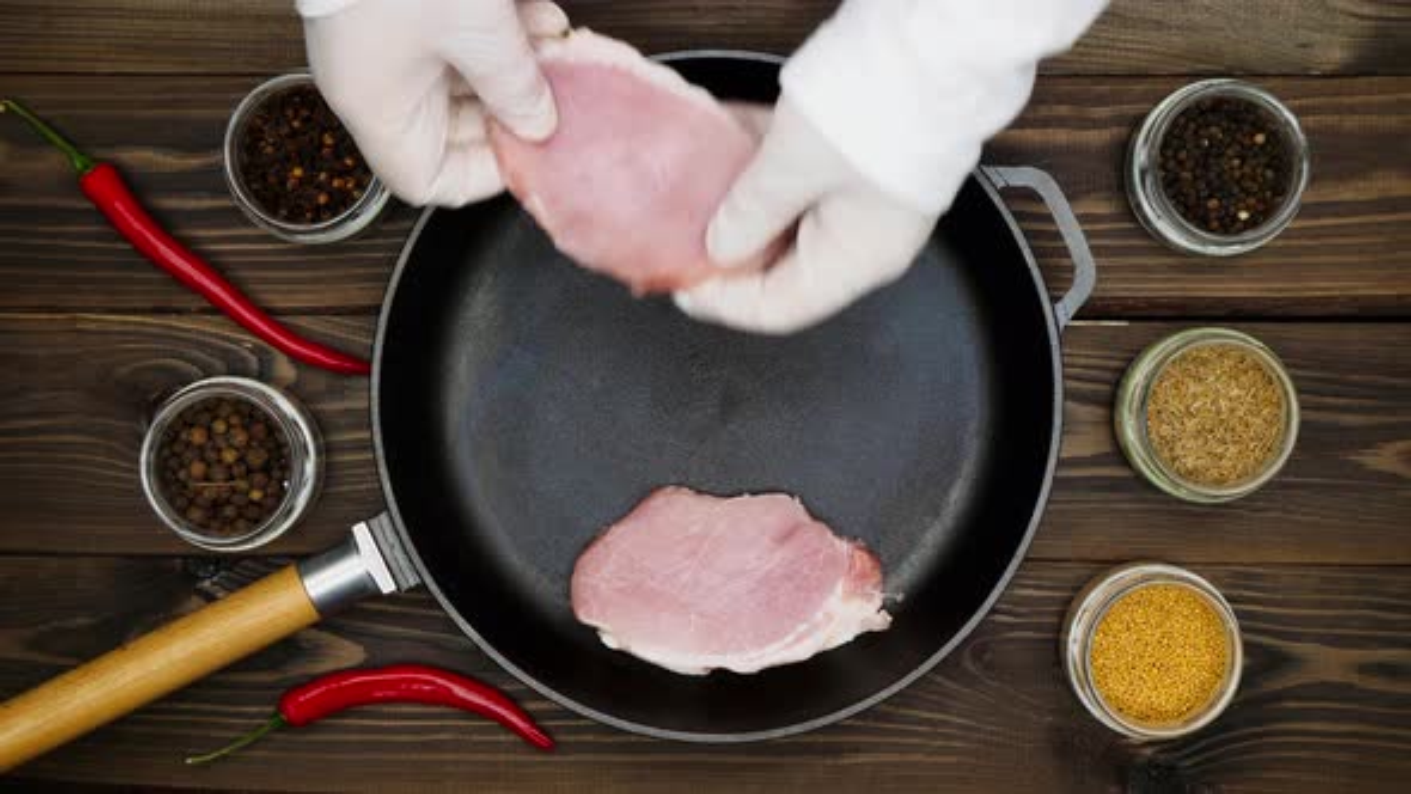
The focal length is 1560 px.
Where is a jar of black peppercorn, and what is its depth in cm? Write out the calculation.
Position in the image: (1218, 168)
Endpoints: (1132, 209), (1302, 130)
Apparent size = √((1302 - 1132)² + (209 - 130)²) = 187 px
True size ≈ 7.4 cm
Distance from the camera = focal length · true size / apparent size = 1560 · 7.4 / 187 = 61.7 cm
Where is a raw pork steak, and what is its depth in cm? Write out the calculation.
Position in the image: (725, 584)
Endpoints: (572, 579), (881, 589)
Apparent size = √((881 - 572)² + (589 - 579)²) = 309 px
True size ≈ 12.6 cm
Distance from the camera = focal length · true size / apparent size = 1560 · 12.6 / 309 = 63.6 cm
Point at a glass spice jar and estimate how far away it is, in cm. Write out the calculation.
Position in the image: (1165, 206)
Endpoints: (1129, 202), (1302, 132)
Apparent size = √((1302 - 1129)² + (202 - 132)²) = 187 px
True size ≈ 7.3 cm
Distance from the camera = focal length · true size / apparent size = 1560 · 7.3 / 187 = 60.9 cm
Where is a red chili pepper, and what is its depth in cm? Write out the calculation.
Position in the image: (388, 689)
Endpoints: (187, 761), (532, 718)
Apparent size = √((532 - 187)² + (761 - 718)²) = 348 px
True size ≈ 13.9 cm
Distance from the camera = focal length · true size / apparent size = 1560 · 13.9 / 348 = 62.3 cm
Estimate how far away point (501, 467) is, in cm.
65.1
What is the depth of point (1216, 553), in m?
0.639
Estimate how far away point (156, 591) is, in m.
0.645
